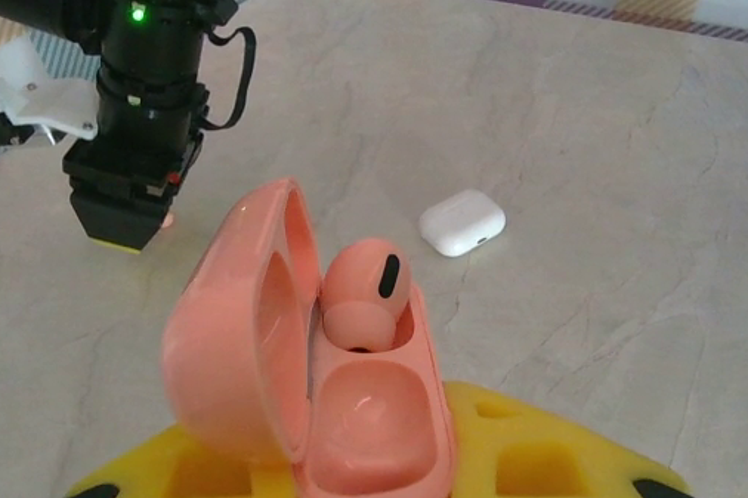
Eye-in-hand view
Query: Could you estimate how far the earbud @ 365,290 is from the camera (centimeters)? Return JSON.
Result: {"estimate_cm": 9.4}
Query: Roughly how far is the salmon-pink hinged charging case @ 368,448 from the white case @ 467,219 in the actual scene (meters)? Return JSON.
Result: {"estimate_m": 0.350}
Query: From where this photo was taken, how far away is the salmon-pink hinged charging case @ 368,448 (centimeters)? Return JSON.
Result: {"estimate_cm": 7.4}
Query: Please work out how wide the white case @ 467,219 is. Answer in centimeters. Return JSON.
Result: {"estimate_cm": 5.7}
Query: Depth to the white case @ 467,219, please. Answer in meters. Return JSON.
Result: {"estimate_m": 0.416}
